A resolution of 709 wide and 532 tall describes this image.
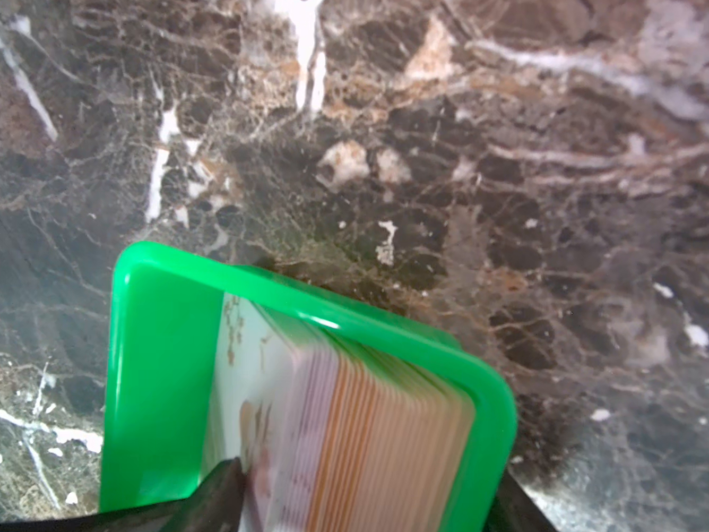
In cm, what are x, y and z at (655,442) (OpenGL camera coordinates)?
(7.9, -4.4, -9.2)

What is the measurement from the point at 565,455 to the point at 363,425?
0.065 meters

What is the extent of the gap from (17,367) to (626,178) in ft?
0.836

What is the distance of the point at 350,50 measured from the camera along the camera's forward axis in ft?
0.345

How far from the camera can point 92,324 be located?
153 mm

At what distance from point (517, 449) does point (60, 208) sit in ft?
0.628

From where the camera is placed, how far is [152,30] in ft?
0.412

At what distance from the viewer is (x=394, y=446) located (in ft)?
0.246

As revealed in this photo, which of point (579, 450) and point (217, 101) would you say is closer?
point (579, 450)

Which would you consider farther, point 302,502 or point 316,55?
point 316,55

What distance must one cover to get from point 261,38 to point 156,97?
0.045m

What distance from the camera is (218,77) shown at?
0.120 meters

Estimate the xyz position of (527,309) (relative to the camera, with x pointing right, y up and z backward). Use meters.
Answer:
(0.048, -0.012, -0.098)

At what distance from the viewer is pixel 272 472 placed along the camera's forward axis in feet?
0.274

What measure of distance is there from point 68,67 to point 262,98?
87mm

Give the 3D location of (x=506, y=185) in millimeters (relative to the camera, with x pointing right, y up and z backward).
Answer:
(41, 20, -96)

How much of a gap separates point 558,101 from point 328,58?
6.4cm

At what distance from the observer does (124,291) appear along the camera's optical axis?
0.089 meters

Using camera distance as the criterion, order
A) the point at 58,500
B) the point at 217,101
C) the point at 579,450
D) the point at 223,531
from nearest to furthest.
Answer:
the point at 223,531 < the point at 579,450 < the point at 217,101 < the point at 58,500

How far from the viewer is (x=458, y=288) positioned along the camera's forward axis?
10.3 cm

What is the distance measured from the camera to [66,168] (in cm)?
14.6

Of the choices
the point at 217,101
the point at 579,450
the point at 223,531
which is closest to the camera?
the point at 223,531

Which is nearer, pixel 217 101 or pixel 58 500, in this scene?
pixel 217 101
